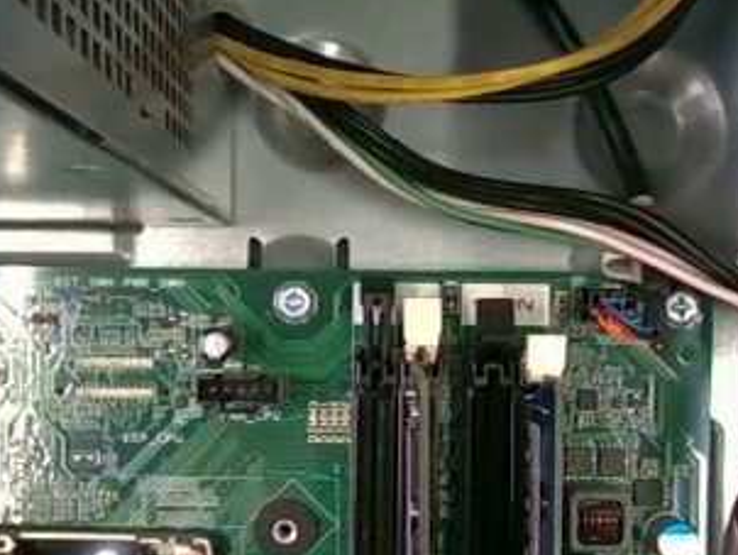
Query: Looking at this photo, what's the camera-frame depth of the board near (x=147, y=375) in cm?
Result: 18cm
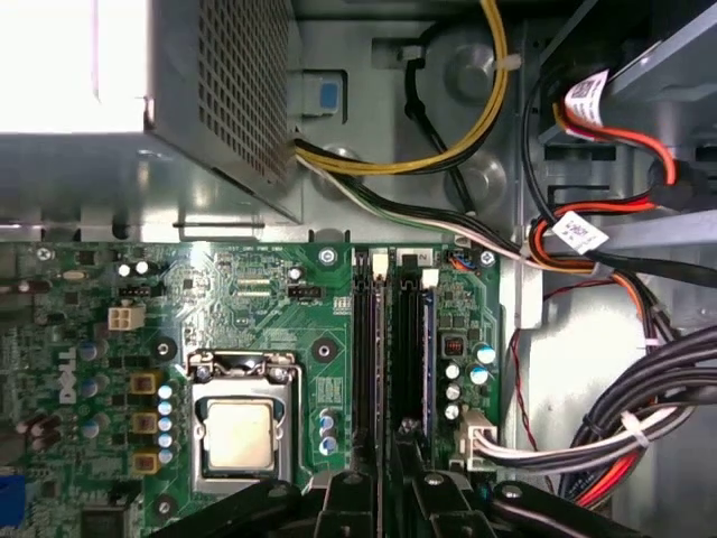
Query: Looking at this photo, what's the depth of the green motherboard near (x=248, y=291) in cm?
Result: 20cm
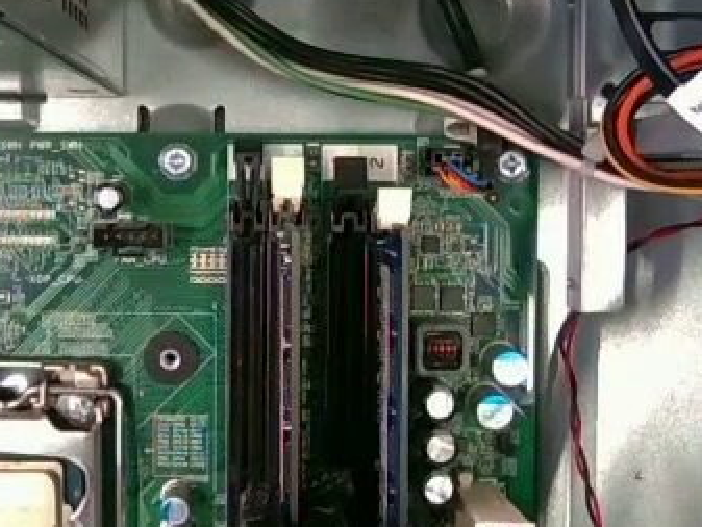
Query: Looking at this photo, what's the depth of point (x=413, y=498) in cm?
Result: 18cm
